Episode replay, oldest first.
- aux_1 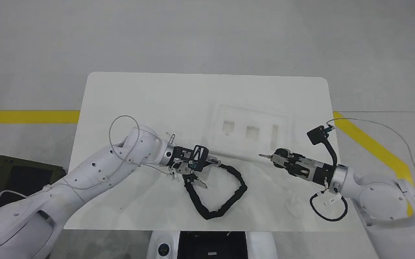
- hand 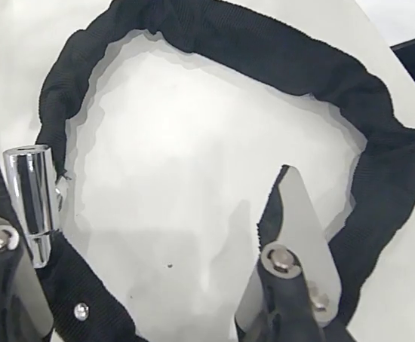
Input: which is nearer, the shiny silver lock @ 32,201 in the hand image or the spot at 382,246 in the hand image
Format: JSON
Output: {"result": "shiny silver lock @ 32,201 in the hand image"}
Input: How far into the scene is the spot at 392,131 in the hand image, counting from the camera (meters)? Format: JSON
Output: {"result_m": 0.194}
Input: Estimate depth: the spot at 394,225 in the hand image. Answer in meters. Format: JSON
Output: {"result_m": 0.179}
